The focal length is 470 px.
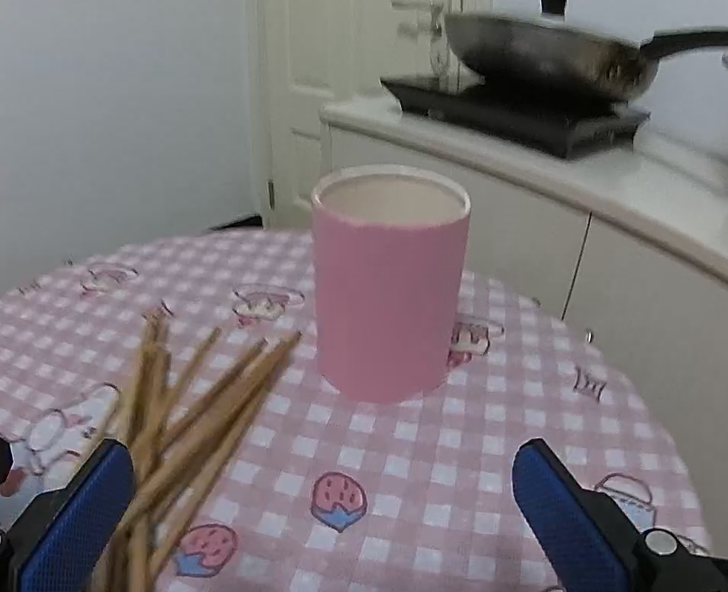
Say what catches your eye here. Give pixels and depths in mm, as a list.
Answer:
- pink holder (388, 296): 221 mm

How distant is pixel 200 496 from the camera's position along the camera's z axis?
7.89 inches

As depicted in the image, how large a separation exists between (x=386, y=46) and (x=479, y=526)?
1.17m

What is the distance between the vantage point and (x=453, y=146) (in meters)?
0.48

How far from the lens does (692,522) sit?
0.597ft

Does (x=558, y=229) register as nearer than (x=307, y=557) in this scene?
No

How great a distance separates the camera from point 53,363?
270 millimetres

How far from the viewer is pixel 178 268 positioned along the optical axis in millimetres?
377

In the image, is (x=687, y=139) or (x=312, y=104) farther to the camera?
(x=312, y=104)

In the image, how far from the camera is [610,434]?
0.24 metres

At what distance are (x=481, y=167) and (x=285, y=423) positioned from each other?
1.117ft

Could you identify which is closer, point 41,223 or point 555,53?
point 555,53

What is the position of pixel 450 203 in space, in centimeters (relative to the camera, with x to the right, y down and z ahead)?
(4.7, -5.0, 24.7)

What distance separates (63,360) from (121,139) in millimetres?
1379

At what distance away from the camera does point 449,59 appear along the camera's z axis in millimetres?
972

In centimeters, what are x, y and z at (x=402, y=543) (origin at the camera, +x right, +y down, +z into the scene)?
(1.9, 10.8, 18.6)

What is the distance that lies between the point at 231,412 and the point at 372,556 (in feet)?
0.36

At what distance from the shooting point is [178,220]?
5.457 ft
